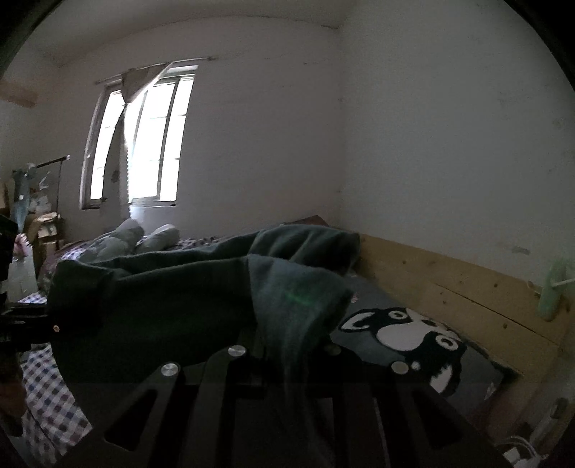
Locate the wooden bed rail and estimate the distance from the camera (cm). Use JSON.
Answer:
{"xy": [460, 288], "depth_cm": 50.9}

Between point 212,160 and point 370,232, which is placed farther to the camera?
point 212,160

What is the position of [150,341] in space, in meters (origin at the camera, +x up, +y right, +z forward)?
(-0.061, -0.089, 0.117)

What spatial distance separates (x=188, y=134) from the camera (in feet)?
4.324

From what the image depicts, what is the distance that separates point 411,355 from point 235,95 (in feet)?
5.839

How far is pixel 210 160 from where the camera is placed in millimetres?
1382

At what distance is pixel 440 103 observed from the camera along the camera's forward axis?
58.8 cm

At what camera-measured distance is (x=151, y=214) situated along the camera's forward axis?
136.1cm

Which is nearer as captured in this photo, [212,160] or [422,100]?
[422,100]

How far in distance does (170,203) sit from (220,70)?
3.717ft

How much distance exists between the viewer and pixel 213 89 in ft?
4.222

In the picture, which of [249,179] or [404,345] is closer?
[404,345]

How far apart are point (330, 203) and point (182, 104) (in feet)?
4.738

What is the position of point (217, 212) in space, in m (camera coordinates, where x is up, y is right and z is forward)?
(0.250, -0.452, 1.445)

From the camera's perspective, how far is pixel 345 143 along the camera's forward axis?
4.859ft

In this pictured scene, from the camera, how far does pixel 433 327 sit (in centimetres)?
47.5

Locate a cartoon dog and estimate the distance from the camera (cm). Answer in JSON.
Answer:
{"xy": [406, 335], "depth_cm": 46.2}

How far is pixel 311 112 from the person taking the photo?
1.448m

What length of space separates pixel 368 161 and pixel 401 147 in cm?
31.6

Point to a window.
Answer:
(144, 144)
